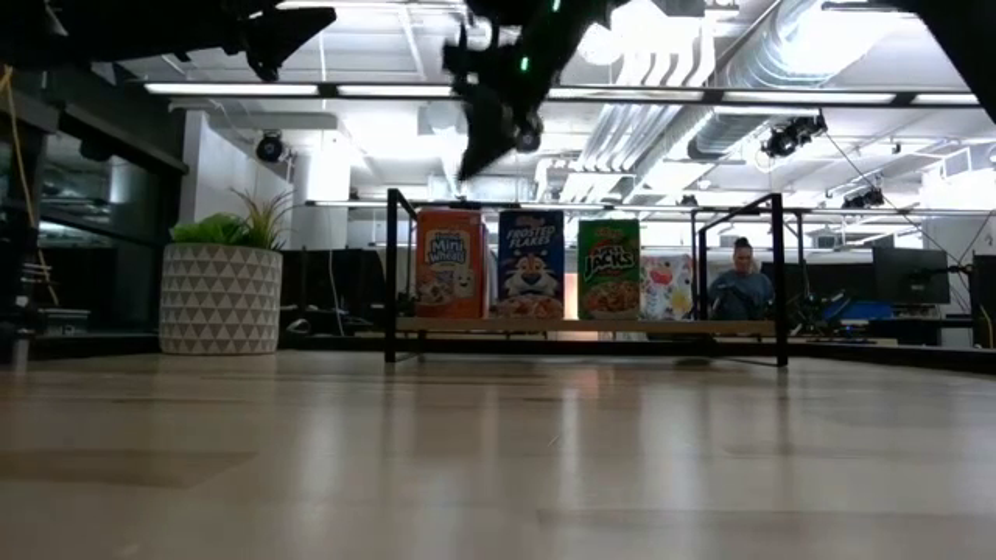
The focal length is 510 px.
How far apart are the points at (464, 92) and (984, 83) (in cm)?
42.0
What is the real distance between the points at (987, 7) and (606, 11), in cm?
29.2
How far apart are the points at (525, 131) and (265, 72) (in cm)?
28.8
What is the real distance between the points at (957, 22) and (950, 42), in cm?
1.9
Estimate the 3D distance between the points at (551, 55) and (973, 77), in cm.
34.9
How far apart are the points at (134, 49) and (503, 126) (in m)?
0.325
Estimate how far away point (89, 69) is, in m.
0.424
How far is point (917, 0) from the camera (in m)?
0.425
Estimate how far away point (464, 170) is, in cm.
54.7
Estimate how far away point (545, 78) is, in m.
0.496
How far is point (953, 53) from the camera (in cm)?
42.0
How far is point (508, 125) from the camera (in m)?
0.457
